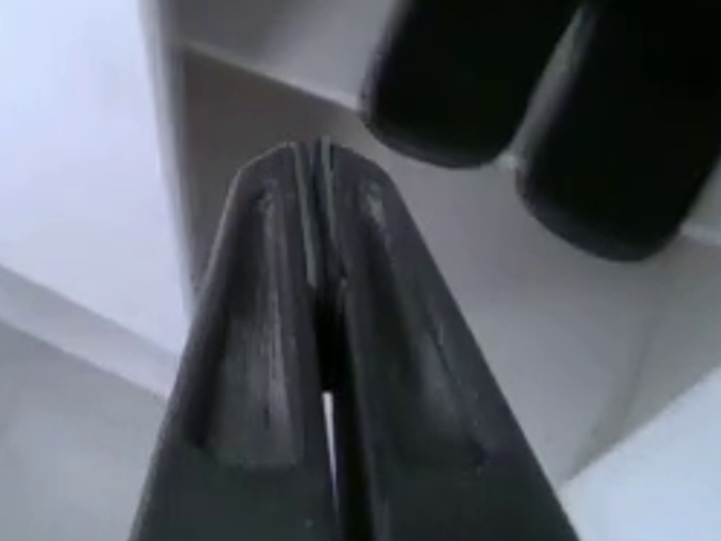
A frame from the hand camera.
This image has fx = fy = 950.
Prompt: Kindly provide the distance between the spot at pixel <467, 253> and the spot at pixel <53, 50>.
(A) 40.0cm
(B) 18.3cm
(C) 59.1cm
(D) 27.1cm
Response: A

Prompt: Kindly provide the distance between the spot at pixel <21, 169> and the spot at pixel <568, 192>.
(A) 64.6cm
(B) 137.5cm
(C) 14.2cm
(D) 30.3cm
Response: D

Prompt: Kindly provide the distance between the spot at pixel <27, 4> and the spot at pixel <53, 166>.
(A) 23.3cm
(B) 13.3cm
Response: B

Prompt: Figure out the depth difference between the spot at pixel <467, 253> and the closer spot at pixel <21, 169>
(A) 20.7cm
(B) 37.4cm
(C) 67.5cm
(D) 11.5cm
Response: A

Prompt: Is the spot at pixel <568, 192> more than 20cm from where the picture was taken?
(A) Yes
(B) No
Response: A

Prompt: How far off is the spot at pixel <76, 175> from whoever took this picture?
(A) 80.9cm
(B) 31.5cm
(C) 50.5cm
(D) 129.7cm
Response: C

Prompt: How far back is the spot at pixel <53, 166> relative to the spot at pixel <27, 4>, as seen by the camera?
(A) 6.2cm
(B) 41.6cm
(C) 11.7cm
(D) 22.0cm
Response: C

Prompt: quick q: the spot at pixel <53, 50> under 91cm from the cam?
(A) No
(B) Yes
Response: B

